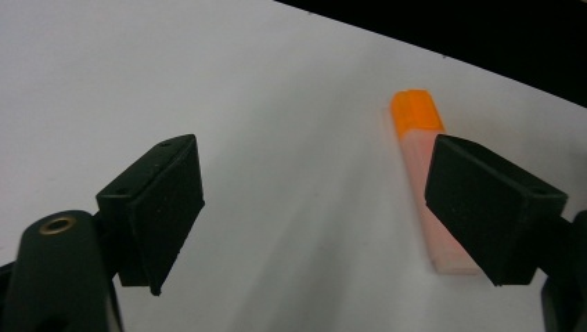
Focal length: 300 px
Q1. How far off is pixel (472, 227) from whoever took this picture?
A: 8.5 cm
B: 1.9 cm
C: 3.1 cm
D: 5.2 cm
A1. A

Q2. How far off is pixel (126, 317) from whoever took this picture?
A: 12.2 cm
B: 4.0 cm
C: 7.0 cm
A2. A

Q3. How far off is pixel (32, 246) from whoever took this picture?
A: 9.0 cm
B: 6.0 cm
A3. B

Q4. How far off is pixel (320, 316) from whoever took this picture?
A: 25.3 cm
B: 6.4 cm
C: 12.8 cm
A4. C

